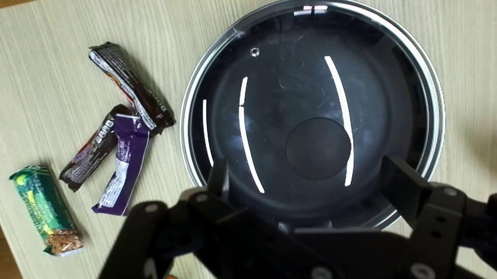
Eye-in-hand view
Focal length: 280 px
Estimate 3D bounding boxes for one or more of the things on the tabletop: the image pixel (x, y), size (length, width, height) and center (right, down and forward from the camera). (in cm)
- purple candy bar: [133, 137], [13.6, 4.5, 3.1], [-16.2, 3.4, 37.3] cm
- green granola bar: [37, 187], [13.1, 4.7, 2.6], [-27.4, 9.8, 39.7] cm

